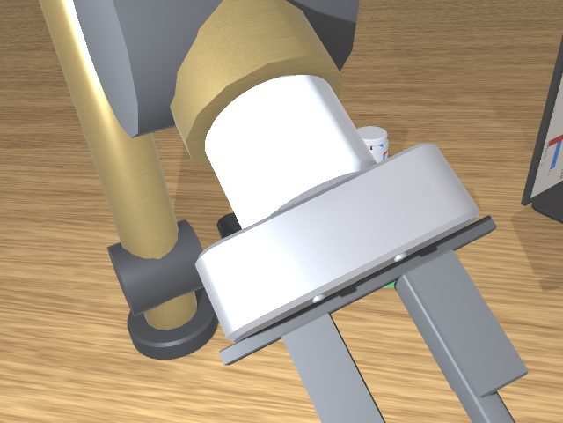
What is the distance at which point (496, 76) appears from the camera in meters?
1.57

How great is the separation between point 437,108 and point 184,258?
1.01 meters

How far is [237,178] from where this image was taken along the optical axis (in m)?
0.19

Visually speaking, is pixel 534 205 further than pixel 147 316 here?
Yes

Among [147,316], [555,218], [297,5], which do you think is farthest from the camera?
[555,218]

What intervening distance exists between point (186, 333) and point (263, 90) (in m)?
0.55

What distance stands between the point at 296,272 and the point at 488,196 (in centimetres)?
91.2

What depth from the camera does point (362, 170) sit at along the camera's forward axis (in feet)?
0.60

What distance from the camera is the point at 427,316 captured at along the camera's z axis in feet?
0.57

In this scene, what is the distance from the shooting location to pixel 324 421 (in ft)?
0.53

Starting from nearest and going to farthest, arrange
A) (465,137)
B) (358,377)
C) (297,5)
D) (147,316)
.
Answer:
1. (358,377)
2. (297,5)
3. (147,316)
4. (465,137)

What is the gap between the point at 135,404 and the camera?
62.3 cm

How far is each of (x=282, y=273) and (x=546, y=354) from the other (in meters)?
0.62

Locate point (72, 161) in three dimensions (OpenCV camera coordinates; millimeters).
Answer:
(-554, -132, 1253)

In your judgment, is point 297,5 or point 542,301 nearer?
point 297,5

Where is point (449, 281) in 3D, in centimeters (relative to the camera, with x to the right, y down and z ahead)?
(6.1, 2.5, 17.1)

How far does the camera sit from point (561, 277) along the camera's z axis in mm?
766

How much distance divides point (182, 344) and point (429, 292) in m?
0.56

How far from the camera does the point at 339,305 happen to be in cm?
18.5

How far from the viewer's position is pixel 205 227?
0.95 metres

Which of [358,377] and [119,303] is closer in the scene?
[358,377]

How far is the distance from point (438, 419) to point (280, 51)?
0.54 metres

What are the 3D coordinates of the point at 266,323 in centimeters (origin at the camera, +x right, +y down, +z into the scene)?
(-0.5, 4.2, 17.6)
